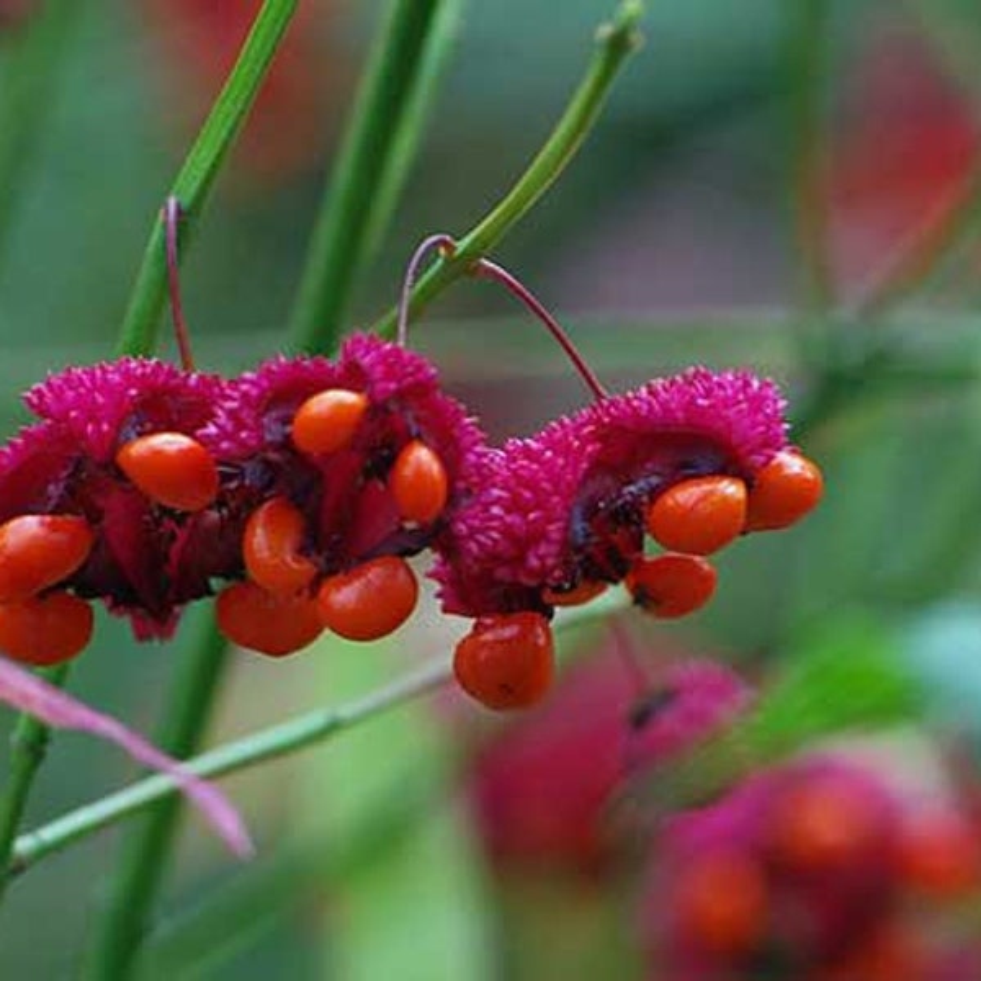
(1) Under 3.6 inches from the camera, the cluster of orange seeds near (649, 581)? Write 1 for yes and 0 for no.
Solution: 0
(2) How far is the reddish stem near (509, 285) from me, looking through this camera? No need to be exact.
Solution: roughly 9 inches
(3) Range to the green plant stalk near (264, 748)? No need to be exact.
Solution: roughly 10 inches
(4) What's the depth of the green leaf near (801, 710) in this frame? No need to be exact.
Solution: roughly 12 inches
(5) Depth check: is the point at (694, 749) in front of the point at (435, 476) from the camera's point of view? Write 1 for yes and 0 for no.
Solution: 0
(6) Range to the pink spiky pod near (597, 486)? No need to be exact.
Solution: roughly 9 inches
